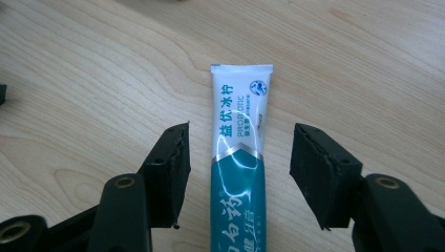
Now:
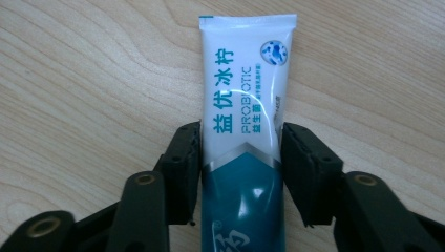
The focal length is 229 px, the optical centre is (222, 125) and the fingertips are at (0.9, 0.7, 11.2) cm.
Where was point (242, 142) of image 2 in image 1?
[238, 142]
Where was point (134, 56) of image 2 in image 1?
[167, 88]
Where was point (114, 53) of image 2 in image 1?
[153, 86]
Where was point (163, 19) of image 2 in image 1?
[186, 65]
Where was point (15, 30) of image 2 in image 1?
[88, 71]
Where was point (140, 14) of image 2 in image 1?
[171, 61]
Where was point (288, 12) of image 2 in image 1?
[268, 62]
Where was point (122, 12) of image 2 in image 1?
[159, 60]
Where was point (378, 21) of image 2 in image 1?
[328, 69]
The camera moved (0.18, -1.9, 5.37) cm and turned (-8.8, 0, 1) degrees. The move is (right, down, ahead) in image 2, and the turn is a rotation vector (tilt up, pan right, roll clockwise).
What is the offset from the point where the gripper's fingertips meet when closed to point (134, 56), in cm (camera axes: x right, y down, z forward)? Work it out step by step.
Match in image 1: (167, 88)
Lens distortion: small
With the camera's turn undone = (167, 88) rotated by (8.8, 0, -1) degrees = (164, 52)
Shift in x = 164 - 134 = 30 px
Pixels from centre = 164 - 222 = -58 px
Depth = (focal length * move right - pixels from centre * move ahead) / shift = (229 * 0.18 - (-58) * 5.37) / 30 = (41.22 - (-311.46)) / 30 = 352.68 / 30 = 11.8 cm
Right of the camera = (x - centre x) * depth / focal length = (134 - 222) * 11.8 / 229 = -4.5 cm
Down from the camera = (y - centre y) * depth / focal length = (56 - 125) * 11.8 / 229 = -3.6 cm
From the fingertips = (right, down, depth) - fingertips = (-4.5, -3.6, 11.8) - (0.9, 0.7, 11.2) = (-5.4, -4.3, 0.6) cm
Is that point where the fingertips would close? no
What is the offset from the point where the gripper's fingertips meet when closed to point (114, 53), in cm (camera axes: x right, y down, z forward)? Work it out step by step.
Match in image 1: (153, 86)
Lens distortion: small
With the camera's turn undone = (153, 86) rotated by (8.8, 0, -1) degrees = (149, 50)
Shift in x = 149 - 114 = 35 px
Pixels from centre = 149 - 222 = -73 px
Depth = (focal length * move right - pixels from centre * move ahead) / shift = (229 * 0.18 - (-73) * 5.37) / 35 = (41.22 - (-392.01)) / 35 = 433.23 / 35 = 12.4 cm
Right of the camera = (x - centre x) * depth / focal length = (114 - 222) * 12.4 / 229 = -5.8 cm
Down from the camera = (y - centre y) * depth / focal length = (53 - 125) * 12.4 / 229 = -3.9 cm
From the fingertips = (right, down, depth) - fingertips = (-5.8, -3.9, 12.4) - (0.9, 0.7, 11.2) = (-6.7, -4.6, 1.2) cm
Is that point where the fingertips would close? no
